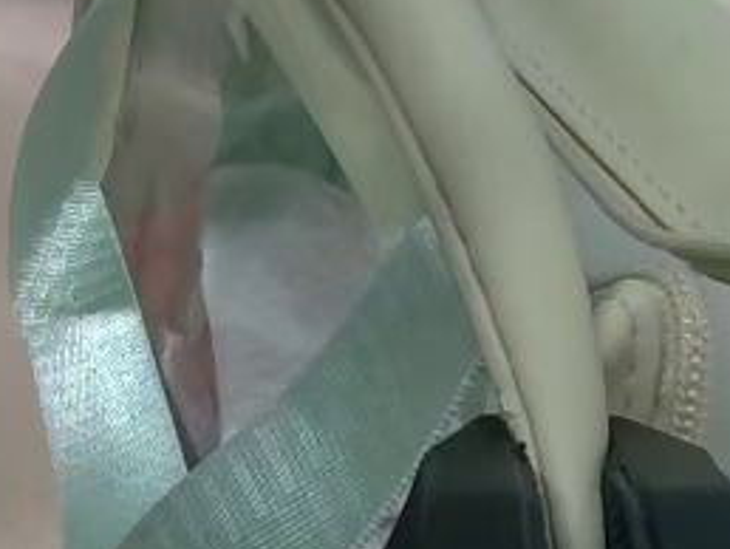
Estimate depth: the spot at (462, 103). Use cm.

Approximately 10.7 centimeters

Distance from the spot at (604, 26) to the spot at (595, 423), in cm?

Approximately 6.9 centimeters

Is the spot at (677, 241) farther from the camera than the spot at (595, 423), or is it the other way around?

The spot at (677, 241)

